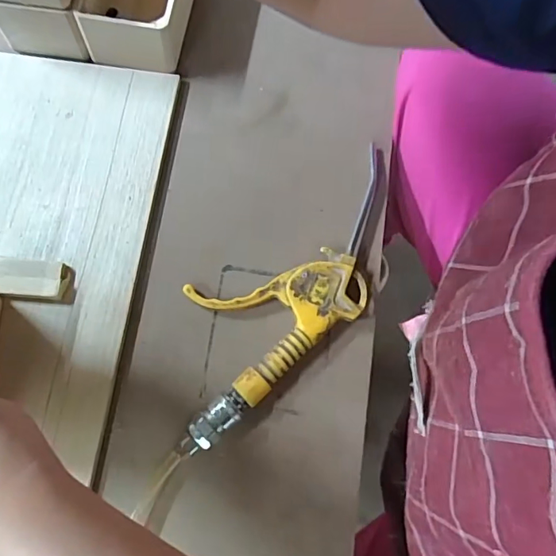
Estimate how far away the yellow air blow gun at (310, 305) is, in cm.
33.9
